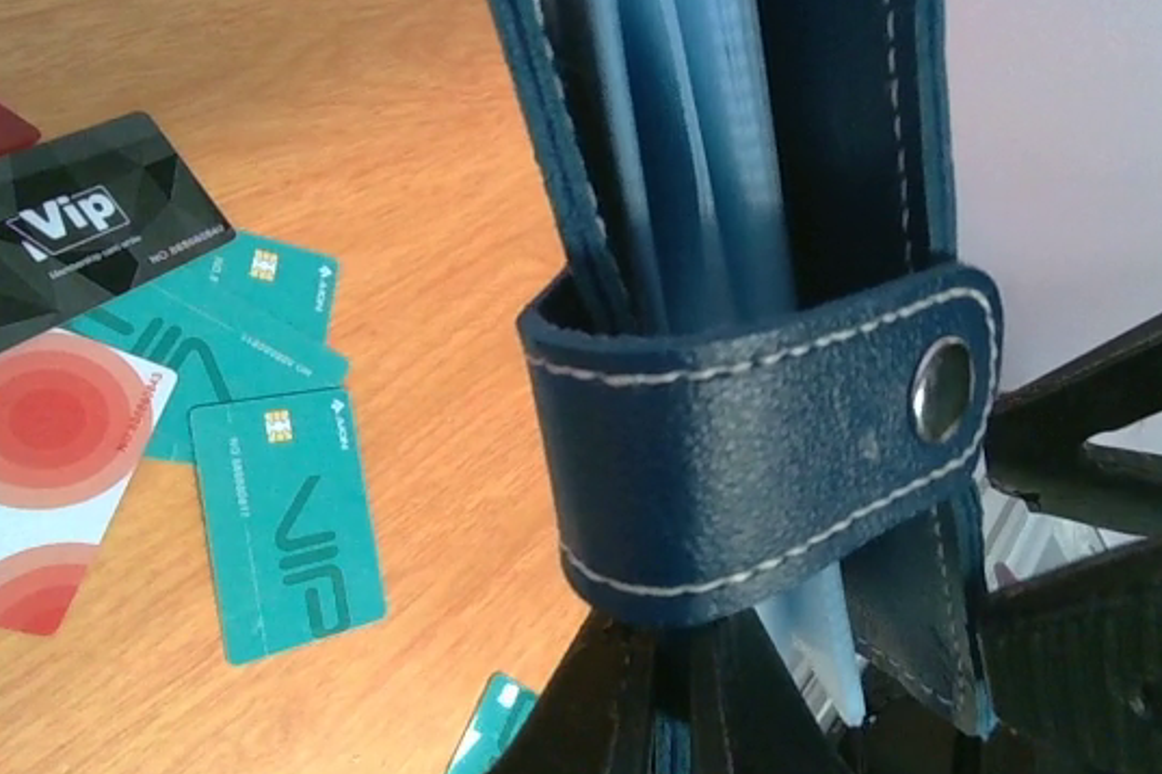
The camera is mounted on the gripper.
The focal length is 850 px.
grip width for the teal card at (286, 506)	53 mm
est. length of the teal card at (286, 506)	85 mm
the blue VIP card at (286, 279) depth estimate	311 mm
